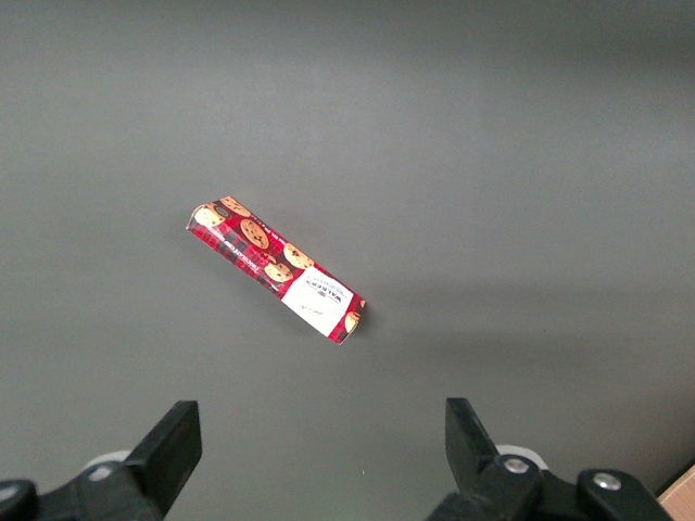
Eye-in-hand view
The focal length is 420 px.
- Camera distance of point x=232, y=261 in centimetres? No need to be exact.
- roughly 51cm
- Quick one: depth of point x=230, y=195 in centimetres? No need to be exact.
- roughly 55cm
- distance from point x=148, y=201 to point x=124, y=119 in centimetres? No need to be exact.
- roughly 10cm
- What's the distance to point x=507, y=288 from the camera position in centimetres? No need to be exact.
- roughly 58cm
